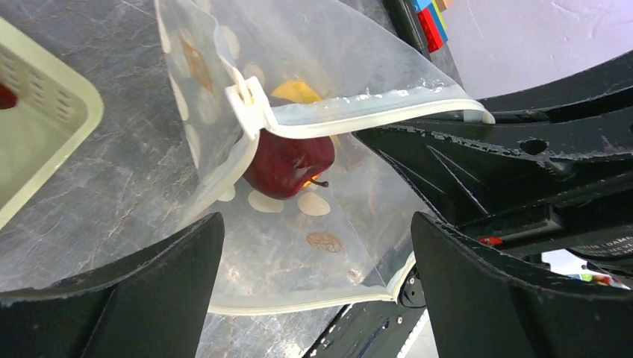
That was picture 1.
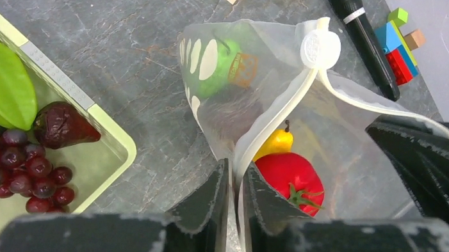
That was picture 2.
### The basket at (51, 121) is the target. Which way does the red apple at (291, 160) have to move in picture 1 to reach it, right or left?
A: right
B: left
B: left

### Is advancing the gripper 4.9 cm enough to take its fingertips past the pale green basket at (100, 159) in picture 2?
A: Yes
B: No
B: No

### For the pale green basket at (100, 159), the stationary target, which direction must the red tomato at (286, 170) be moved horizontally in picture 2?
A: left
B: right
A: left

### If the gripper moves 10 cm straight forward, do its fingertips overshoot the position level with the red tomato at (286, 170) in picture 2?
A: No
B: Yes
B: Yes

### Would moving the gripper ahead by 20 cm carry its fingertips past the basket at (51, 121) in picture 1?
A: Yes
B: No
A: Yes

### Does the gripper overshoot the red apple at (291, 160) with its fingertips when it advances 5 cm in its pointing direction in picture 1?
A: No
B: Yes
A: No

